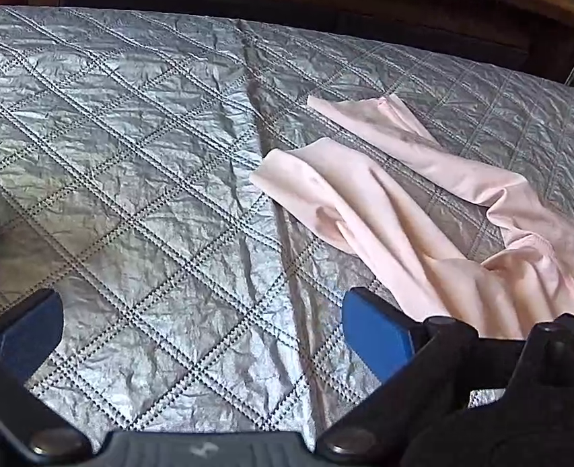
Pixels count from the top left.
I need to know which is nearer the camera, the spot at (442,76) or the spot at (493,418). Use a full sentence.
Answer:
For the spot at (442,76) versus the spot at (493,418), closer to the camera is the spot at (493,418).
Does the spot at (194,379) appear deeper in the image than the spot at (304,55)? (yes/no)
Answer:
No
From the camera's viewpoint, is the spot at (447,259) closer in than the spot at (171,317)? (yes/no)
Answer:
No
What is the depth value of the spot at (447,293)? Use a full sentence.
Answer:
The picture puts the spot at (447,293) at a depth of 33.1 cm.
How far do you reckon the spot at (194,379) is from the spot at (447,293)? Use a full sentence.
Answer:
The direct distance between the spot at (194,379) and the spot at (447,293) works out to 17.6 cm.
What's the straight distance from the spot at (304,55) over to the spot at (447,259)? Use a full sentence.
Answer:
The distance from the spot at (304,55) to the spot at (447,259) is 28.1 cm.
